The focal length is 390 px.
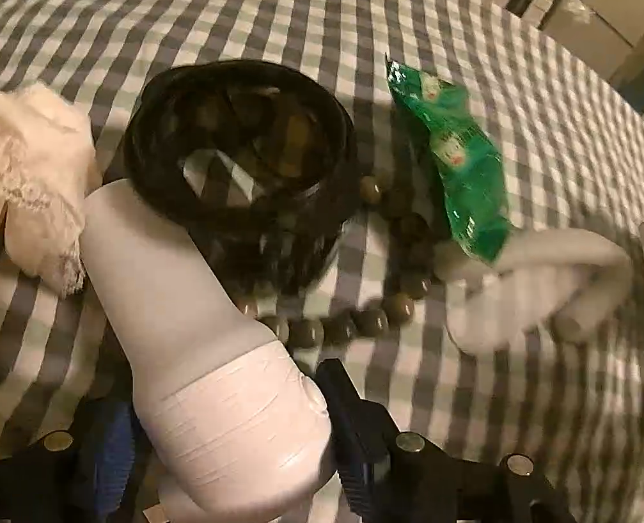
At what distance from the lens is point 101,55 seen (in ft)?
0.461

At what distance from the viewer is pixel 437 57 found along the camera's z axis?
0.200 meters

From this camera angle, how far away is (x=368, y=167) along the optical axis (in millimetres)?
157

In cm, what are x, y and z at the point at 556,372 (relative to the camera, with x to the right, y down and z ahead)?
(10.9, 4.8, 15.1)

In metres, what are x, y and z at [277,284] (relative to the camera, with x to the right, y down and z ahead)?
(-0.014, 0.007, 0.123)

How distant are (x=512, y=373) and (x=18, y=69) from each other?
25.8cm

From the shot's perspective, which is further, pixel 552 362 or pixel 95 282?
pixel 552 362

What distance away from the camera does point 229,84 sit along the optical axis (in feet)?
0.335

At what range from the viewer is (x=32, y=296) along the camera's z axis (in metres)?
0.102

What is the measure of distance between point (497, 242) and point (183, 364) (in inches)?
4.35

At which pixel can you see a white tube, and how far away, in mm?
[570,282], 171 mm

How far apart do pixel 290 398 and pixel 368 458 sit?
2.2 cm

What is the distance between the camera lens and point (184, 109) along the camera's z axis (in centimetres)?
10.0

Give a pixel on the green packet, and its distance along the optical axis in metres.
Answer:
[459, 162], 0.138 metres

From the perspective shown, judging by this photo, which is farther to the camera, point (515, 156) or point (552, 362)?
point (515, 156)

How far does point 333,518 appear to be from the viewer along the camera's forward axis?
10.9cm

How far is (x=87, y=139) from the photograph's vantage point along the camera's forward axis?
7.8 centimetres

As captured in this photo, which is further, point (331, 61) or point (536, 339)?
point (331, 61)

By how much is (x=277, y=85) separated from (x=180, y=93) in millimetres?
27
